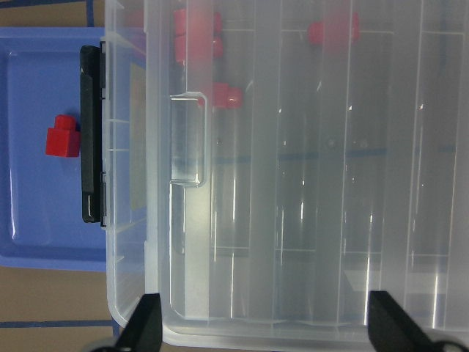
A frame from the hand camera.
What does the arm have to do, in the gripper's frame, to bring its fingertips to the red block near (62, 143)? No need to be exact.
left by 0.24 m; up by 0.07 m; forward by 0.30 m

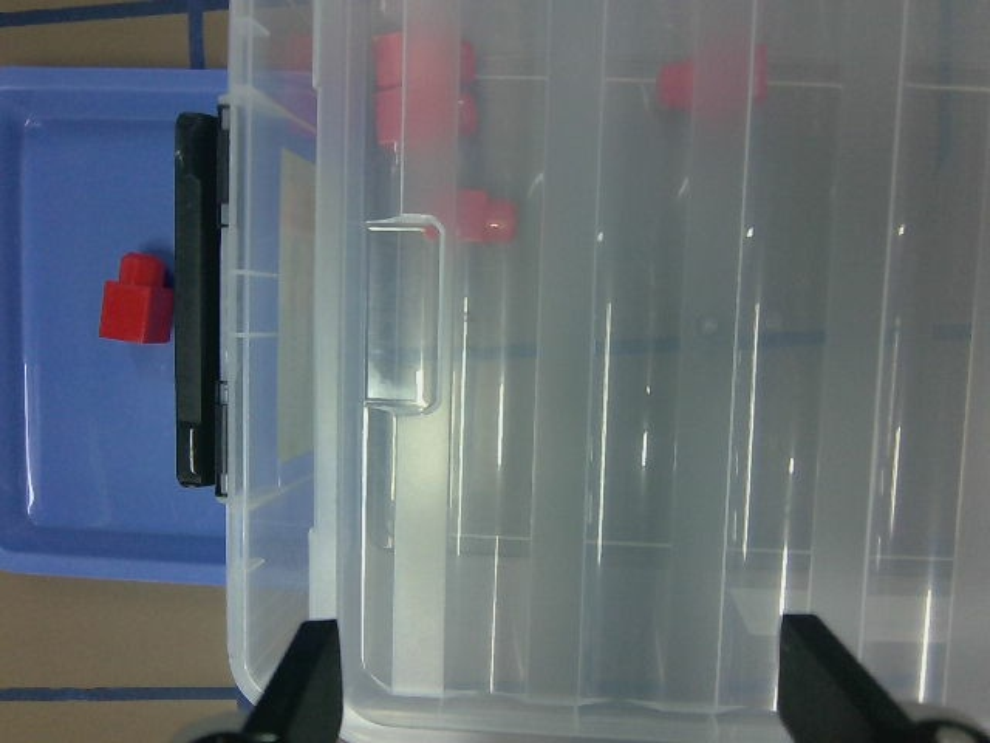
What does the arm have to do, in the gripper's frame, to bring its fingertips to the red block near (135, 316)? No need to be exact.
left by 0.24 m; up by 0.06 m; forward by 0.29 m

